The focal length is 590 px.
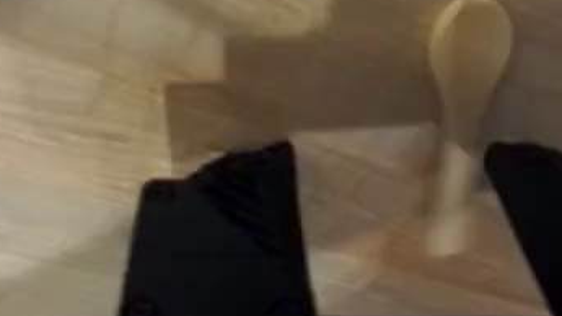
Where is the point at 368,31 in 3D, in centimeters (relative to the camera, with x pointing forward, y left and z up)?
(18.1, -2.7, 3.9)

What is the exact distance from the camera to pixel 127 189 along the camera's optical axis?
21.0 cm

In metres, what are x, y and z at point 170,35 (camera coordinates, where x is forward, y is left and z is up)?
(0.174, 0.033, 0.037)

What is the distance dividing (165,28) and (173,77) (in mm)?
17

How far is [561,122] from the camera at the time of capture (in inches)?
8.40

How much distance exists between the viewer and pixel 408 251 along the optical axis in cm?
24.9

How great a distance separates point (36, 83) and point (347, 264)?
14.1cm

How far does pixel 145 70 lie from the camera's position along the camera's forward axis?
180mm

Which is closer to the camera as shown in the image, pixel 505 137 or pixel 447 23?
pixel 447 23

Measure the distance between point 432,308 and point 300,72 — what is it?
0.469 feet

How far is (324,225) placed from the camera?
23.3cm

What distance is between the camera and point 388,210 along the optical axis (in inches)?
9.13

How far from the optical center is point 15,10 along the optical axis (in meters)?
0.163

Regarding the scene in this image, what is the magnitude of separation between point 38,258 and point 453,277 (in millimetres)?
171

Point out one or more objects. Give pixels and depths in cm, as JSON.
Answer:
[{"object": "slim pale wooden utensil", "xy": [468, 87], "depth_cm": 19.8}]

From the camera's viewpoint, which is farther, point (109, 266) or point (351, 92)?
point (109, 266)

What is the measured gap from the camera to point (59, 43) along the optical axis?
171 mm

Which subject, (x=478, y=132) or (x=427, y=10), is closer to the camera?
(x=427, y=10)
